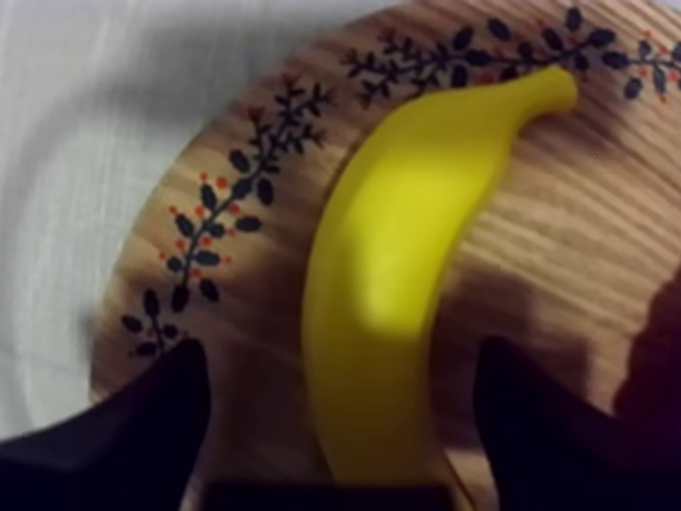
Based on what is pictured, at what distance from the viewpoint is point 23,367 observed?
0.177 m

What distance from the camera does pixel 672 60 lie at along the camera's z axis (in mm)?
124

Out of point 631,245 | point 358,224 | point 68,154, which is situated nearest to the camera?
point 358,224

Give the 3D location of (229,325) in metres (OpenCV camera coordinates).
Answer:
(-0.033, 0.021, 0.153)

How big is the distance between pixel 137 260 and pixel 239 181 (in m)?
0.040

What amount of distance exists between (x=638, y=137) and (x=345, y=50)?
0.284 ft

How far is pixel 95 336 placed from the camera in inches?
6.13

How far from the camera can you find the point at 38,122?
6.52 inches

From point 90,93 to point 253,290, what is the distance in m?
0.091

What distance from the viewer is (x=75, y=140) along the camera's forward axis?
0.539 ft

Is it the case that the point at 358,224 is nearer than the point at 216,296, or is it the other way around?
the point at 358,224

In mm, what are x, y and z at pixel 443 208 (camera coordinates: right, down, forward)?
(23, -10, 116)

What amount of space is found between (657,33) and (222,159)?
0.433 ft

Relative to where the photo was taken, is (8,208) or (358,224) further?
(8,208)

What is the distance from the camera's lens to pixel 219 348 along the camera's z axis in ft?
0.507

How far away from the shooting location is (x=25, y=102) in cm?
16.6

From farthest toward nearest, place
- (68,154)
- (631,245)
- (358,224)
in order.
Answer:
(68,154) > (631,245) > (358,224)

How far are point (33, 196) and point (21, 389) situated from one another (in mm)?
77

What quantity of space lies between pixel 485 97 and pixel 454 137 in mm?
16

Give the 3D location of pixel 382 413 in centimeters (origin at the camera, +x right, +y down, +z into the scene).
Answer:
(1.0, 3.8, 12.1)

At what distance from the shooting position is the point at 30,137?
0.167 meters

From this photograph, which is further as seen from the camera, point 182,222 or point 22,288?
point 22,288

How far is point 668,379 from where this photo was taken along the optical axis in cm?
12.9
